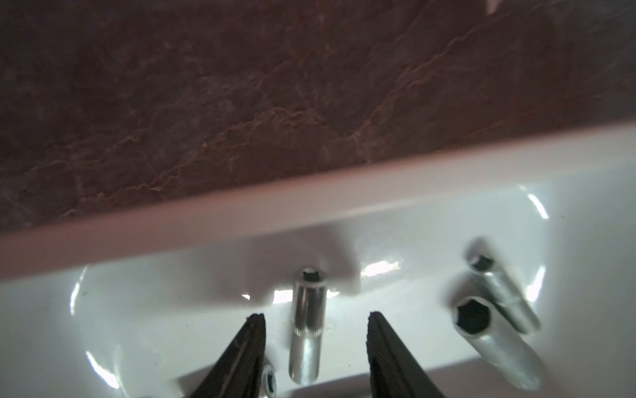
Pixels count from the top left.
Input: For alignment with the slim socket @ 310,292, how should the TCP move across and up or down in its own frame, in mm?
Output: 2 millimetres to the left; 12 millimetres up
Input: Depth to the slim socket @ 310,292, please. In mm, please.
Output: 94 millimetres
